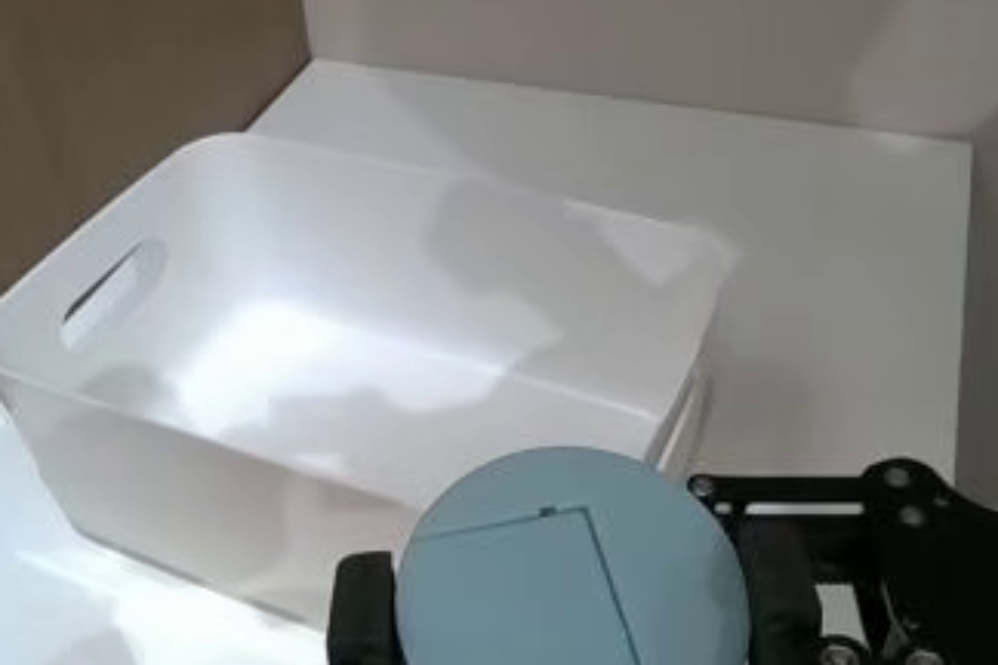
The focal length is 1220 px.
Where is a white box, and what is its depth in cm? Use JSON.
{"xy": [257, 361], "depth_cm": 66.6}
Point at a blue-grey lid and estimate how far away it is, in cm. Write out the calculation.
Pixel: (571, 598)
Endpoints: (401, 640), (746, 640)
Size in pixels = 746 - 401 = 345 px
Physical size ~ 4.9 cm
Distance = focal length * physical size / size in pixels = 1220 * 4.9 / 345 = 17.3 cm
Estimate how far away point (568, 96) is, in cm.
88.3
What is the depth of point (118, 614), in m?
0.543
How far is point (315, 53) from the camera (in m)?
0.944
